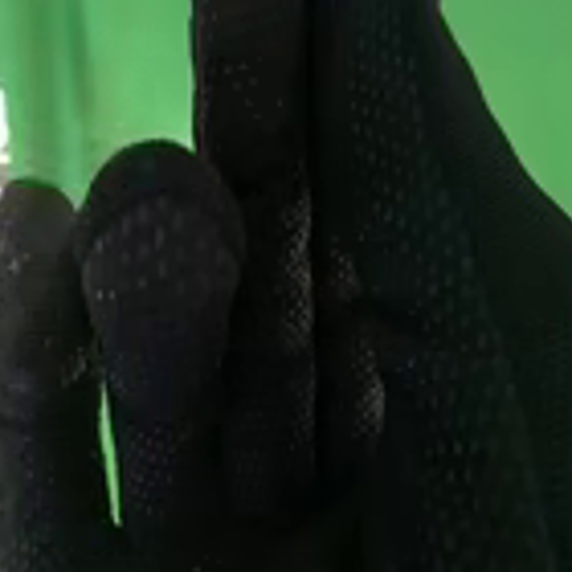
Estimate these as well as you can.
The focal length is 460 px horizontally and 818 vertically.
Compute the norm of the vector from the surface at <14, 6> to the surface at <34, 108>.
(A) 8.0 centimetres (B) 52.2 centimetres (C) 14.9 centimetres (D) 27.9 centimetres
C

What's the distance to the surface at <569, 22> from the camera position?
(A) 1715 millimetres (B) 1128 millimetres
B

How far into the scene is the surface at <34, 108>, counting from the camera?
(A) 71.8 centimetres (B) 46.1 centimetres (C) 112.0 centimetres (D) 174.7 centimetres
C

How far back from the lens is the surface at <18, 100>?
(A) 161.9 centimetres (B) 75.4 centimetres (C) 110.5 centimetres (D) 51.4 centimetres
C

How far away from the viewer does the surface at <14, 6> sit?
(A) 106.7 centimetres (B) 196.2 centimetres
A

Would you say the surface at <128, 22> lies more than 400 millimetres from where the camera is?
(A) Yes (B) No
A

